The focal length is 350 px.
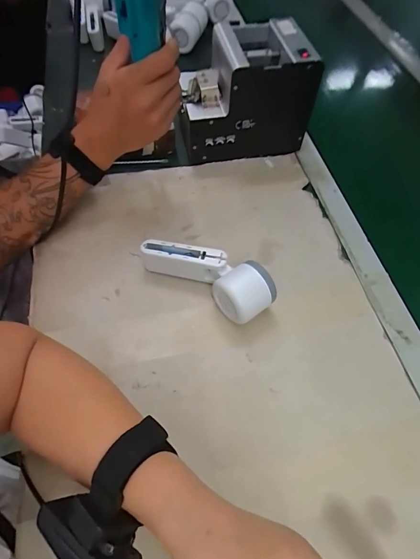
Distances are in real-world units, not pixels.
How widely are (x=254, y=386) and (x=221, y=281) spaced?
0.12 m

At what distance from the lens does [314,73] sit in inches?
17.80

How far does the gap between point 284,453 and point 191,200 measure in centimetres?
34.1

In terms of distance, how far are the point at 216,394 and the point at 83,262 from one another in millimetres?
230

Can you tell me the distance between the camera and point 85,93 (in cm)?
52.5

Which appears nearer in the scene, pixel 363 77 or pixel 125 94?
pixel 125 94

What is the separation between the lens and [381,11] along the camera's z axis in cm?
125.3

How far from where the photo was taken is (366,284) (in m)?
0.44

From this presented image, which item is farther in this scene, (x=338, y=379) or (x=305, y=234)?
(x=305, y=234)

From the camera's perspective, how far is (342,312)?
1.393ft

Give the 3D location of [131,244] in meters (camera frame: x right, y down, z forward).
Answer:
(-0.102, -0.046, 0.454)

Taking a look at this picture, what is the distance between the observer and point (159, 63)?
1.219 ft

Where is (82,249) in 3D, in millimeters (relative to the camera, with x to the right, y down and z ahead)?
(-164, -39, 446)

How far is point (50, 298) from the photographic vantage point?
1.348 feet

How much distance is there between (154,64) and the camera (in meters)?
0.37

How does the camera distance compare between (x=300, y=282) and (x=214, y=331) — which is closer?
(x=214, y=331)

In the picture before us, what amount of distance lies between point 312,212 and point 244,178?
11.5 centimetres

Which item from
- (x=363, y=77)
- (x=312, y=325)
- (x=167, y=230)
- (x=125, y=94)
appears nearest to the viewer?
(x=125, y=94)

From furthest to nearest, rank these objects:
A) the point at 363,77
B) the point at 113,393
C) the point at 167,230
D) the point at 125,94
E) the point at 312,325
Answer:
1. the point at 363,77
2. the point at 167,230
3. the point at 312,325
4. the point at 125,94
5. the point at 113,393

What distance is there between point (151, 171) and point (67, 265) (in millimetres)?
197

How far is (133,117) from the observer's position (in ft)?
1.30

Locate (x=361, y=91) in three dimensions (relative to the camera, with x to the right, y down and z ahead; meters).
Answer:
(0.613, -0.759, 1.401)

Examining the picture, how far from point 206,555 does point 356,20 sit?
152.2 centimetres
